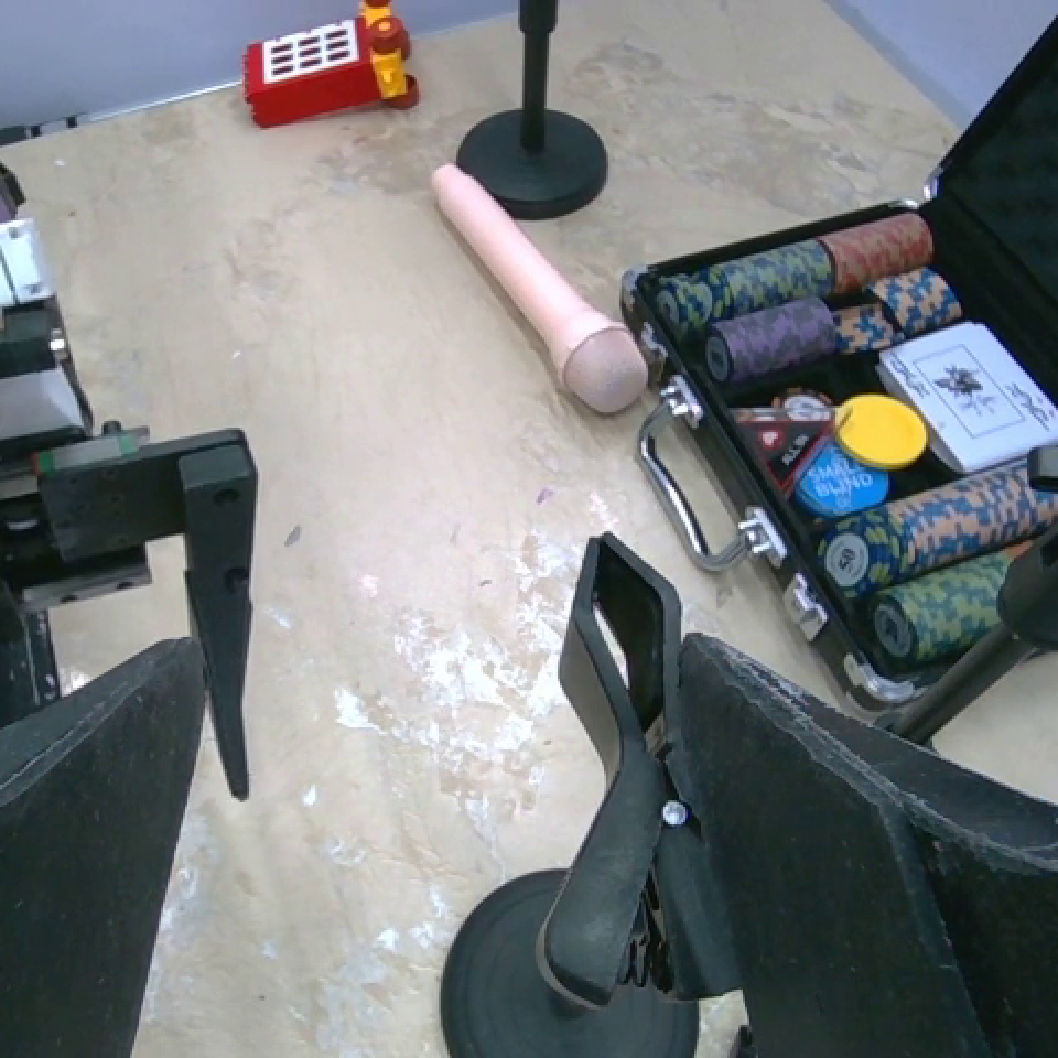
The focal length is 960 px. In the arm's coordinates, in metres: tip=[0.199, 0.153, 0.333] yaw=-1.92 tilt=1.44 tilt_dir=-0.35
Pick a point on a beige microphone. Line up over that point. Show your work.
Beige microphone: pixel (600, 362)
Where the gripper would land: (470, 1042)
Error right in the picture ~ 0.082 m
Error up in the picture ~ 0.339 m
Picture right, in the arm's axes = (cos(yaw), sin(yaw)) = (cos(-1.92), sin(-1.92)) = (-0.342, -0.940)
Picture up, in the arm's axes = (-sin(yaw), cos(yaw)) = (0.940, -0.342)
Move = error right * picture right + error up * picture up = 0.082 * (-0.342, -0.940) + 0.339 * (0.940, -0.342) = (0.291, -0.193) m
New position = tip + move = (0.199, 0.153) + (0.291, -0.193) = (0.490, -0.040) m
Distance to move = sqrt(0.291**2 + (-0.193)**2) = 0.349 m
Already lined up (within 0.02 m)? 0.349 >= 0.02, so no
